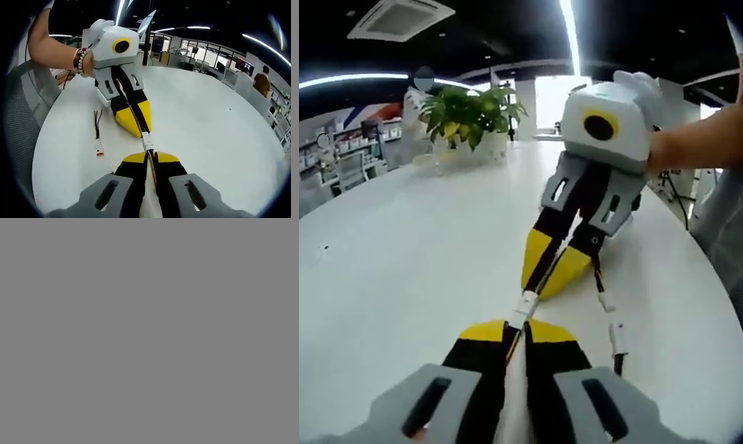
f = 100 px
Is the spot at (91,68) nearer than 9 inches to the camera or not? True or false? true
What depth would a depth sensor at the camera report for the spot at (230,103)? Answer in inches. Roughly is fine. 14 inches, roughly.
Camera-to-spot at (137,163) range? Answer in inches. Roughly is fine. 3 inches or so.
